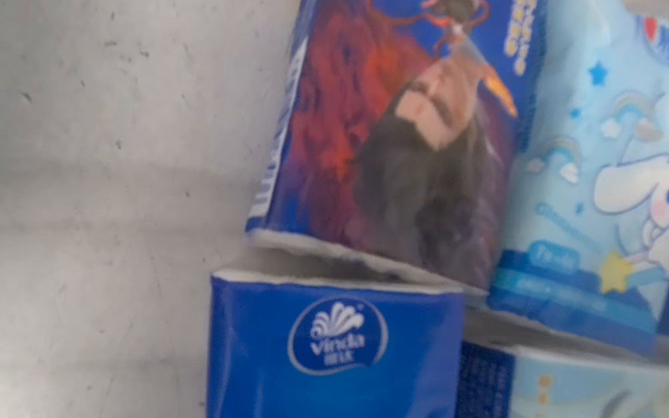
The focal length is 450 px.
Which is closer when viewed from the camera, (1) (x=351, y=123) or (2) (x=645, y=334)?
(1) (x=351, y=123)

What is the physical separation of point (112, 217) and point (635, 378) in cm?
12.5

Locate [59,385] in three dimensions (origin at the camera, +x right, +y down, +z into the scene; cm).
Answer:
(-6.5, 3.9, 9.1)

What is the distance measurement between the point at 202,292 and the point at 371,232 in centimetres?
4.5

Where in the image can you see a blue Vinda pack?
(333, 396)

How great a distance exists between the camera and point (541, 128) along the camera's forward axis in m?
0.113

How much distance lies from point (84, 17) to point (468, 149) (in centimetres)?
9.0

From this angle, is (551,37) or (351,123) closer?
(351,123)

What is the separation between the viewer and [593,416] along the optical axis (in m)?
0.112

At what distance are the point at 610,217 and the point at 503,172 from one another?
0.096 feet

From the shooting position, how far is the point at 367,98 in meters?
0.092

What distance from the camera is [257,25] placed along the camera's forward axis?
117 mm

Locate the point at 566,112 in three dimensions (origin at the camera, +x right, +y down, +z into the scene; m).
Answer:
(0.046, -0.018, 0.111)

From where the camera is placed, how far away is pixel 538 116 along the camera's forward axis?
0.374 feet

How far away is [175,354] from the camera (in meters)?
0.103

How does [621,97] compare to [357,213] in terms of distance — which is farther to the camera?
[621,97]

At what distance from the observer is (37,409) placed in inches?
3.51

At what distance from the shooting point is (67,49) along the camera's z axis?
0.098 meters
